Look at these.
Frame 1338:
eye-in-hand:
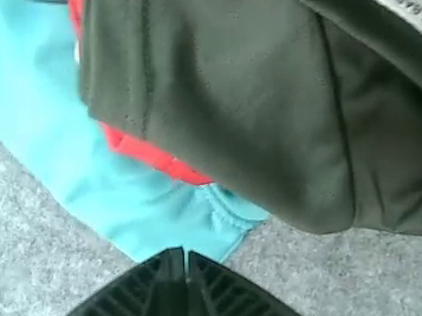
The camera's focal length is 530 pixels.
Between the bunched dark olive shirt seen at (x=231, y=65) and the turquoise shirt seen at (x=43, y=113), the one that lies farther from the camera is the turquoise shirt.
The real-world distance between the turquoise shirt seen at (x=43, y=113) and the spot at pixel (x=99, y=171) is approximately 3.3 cm.
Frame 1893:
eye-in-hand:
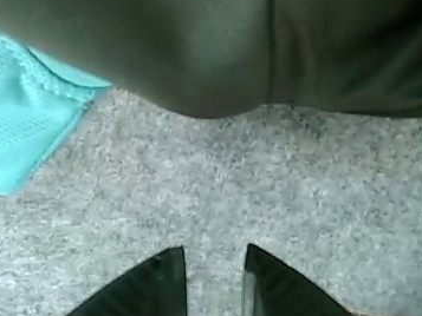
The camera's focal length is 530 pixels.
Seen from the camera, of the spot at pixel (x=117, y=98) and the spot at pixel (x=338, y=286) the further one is the spot at pixel (x=338, y=286).
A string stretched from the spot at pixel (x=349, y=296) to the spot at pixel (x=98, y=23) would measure 14.2 cm.
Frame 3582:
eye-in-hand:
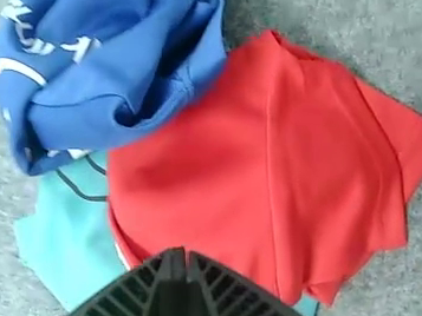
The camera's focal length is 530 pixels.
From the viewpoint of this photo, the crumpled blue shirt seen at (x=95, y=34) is 28.8 cm away.
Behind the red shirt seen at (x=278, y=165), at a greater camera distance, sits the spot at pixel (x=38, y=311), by 9.4 cm.
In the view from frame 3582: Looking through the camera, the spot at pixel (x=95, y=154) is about 28.3 cm away.
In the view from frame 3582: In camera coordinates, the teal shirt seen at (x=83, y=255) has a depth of 28.4 cm.
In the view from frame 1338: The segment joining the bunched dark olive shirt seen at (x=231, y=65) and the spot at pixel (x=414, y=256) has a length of 12.9 cm.
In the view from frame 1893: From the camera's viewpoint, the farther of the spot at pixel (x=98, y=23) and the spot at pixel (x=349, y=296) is the spot at pixel (x=349, y=296).
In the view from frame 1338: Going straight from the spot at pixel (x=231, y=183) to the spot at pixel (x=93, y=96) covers 5.1 cm.
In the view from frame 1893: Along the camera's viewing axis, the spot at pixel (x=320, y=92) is 11.7 cm out.
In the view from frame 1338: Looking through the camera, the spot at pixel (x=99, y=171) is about 22.5 cm away.
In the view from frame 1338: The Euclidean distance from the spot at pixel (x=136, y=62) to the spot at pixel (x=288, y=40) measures 4.8 cm.
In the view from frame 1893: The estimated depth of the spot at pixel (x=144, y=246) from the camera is 18.1 cm.
